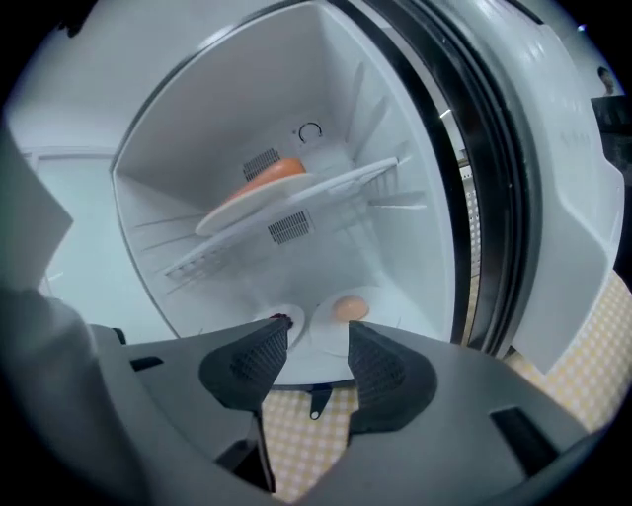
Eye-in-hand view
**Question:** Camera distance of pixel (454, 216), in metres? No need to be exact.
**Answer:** 0.09

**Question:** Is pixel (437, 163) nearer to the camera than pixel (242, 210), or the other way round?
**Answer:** pixel (437, 163)

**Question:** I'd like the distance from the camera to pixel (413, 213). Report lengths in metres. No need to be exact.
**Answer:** 0.13

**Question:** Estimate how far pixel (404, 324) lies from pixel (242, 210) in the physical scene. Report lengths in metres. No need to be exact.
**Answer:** 0.25

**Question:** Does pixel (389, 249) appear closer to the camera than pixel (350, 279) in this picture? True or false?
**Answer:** True

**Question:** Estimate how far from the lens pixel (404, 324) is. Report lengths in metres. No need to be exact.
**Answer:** 0.18

